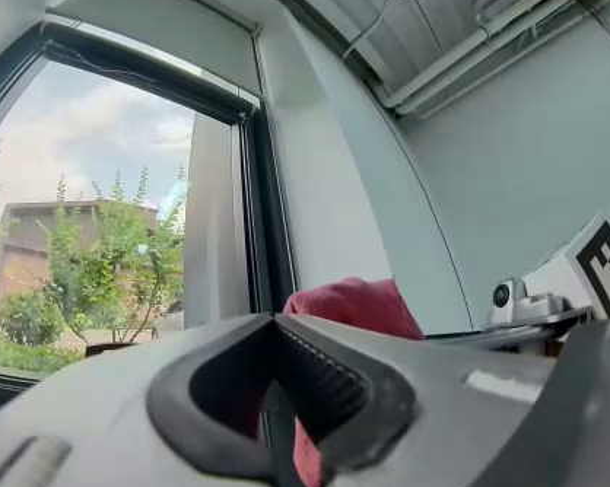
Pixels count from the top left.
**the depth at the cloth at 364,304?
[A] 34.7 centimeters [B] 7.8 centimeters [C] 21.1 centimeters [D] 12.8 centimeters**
D

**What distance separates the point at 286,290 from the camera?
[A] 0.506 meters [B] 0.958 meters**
A

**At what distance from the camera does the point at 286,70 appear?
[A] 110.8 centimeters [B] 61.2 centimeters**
B

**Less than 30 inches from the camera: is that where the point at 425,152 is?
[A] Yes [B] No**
B

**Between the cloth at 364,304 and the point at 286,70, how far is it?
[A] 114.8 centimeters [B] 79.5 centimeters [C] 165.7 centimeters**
B

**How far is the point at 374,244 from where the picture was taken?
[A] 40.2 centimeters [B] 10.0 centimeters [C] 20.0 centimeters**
A

